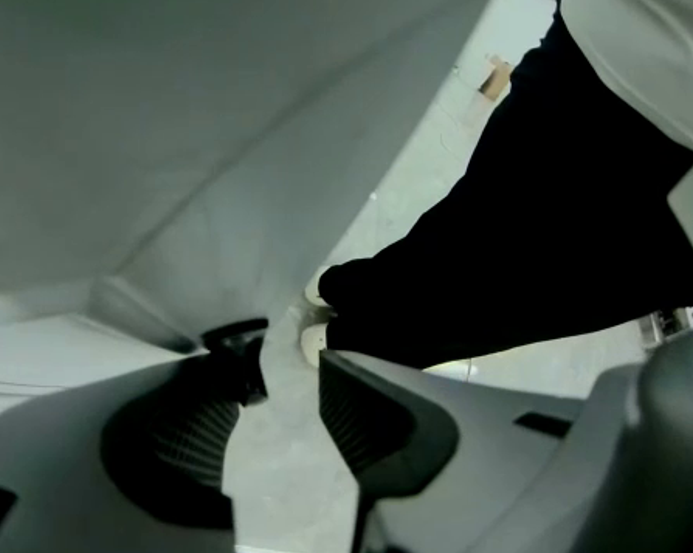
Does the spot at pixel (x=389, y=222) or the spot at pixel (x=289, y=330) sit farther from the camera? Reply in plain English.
It's the spot at pixel (x=389, y=222).
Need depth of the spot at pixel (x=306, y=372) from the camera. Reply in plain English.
0.632 m.
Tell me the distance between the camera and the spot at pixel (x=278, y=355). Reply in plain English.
Roughly 0.614 m from the viewpoint.
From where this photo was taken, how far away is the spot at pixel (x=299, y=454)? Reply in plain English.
Maybe 0.544 m.
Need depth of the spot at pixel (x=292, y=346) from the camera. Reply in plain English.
Depth: 0.643 m.
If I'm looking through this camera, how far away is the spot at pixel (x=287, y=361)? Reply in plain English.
That's 0.620 m.
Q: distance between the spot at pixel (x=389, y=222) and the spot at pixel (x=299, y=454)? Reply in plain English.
It comes to 0.857 m.
